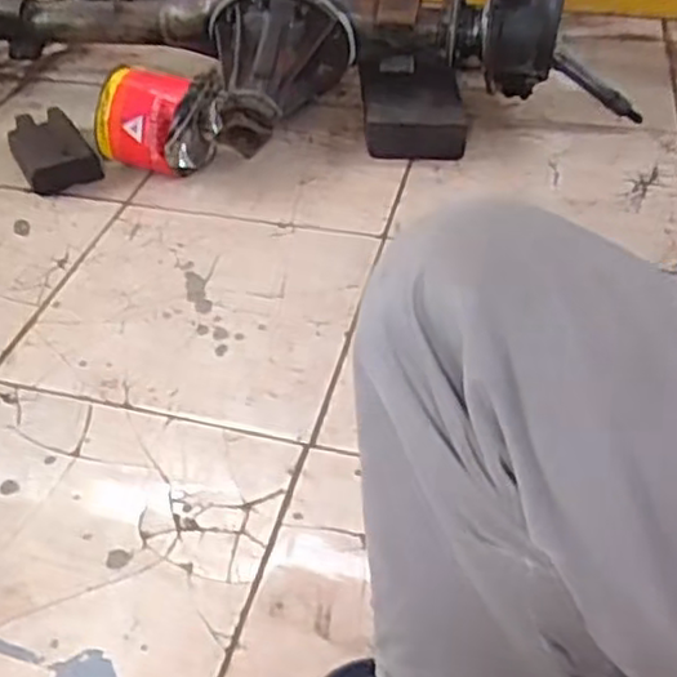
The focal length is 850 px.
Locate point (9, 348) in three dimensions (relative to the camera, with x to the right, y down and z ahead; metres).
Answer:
(-0.420, 0.013, 1.041)

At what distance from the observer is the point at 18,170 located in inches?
52.26

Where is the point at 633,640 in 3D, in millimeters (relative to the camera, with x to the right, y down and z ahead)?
(132, 136, 417)

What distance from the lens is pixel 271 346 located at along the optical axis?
1.051 meters

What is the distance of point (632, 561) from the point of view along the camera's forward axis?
391mm

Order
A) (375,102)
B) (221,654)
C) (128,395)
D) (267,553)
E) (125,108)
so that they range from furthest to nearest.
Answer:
(375,102), (125,108), (128,395), (267,553), (221,654)

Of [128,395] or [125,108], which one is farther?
[125,108]

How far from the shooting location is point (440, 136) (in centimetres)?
137.9

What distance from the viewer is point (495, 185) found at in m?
1.357

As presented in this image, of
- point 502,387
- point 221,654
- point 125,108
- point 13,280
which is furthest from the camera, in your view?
point 125,108

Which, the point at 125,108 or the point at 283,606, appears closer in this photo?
the point at 283,606

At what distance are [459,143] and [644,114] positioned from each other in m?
0.314

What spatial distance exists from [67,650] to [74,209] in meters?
0.740

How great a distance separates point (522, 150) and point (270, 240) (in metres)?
0.480

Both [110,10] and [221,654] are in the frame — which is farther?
[110,10]

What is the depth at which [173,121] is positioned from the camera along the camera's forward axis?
1.263 metres

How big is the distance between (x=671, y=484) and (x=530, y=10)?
115.6cm

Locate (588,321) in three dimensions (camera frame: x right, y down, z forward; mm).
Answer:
(104, -8, 377)

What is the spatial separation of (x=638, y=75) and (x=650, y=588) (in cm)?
140.9

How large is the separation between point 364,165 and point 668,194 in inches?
17.84

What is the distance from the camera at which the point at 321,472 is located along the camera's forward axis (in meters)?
0.894

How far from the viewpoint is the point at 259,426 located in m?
0.952

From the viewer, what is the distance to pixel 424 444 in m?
0.430
